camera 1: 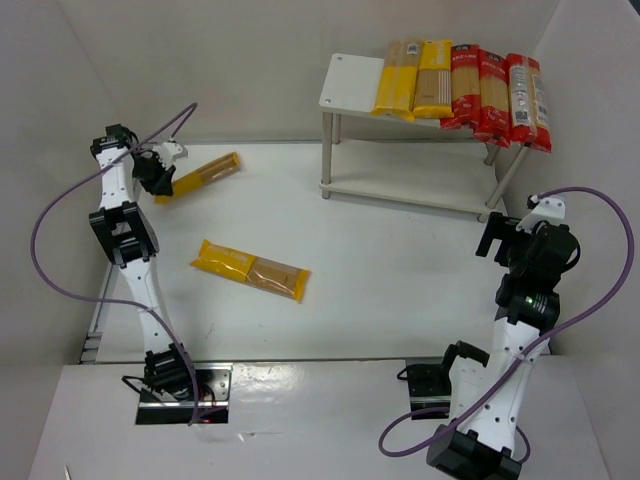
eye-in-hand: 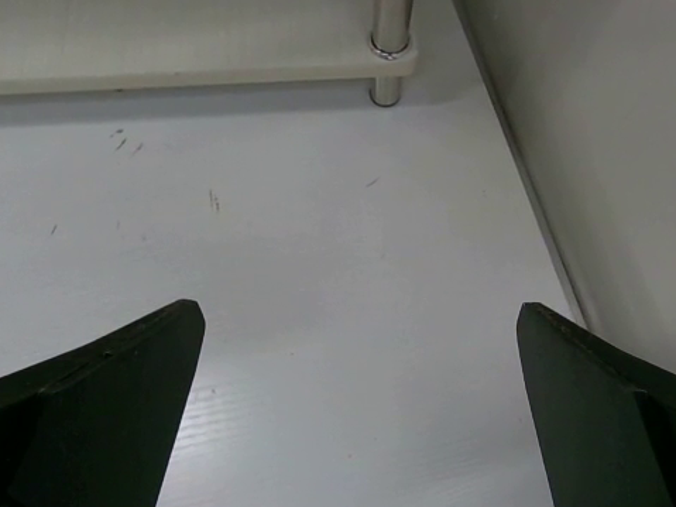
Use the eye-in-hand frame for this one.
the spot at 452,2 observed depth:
47.1 centimetres
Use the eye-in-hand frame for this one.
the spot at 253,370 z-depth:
38.6 centimetres
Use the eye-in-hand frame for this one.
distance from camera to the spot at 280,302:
39.8 centimetres
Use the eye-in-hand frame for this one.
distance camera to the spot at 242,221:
41.7 centimetres
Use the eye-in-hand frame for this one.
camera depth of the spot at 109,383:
10.4 centimetres
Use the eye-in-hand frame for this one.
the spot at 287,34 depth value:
38.3 centimetres
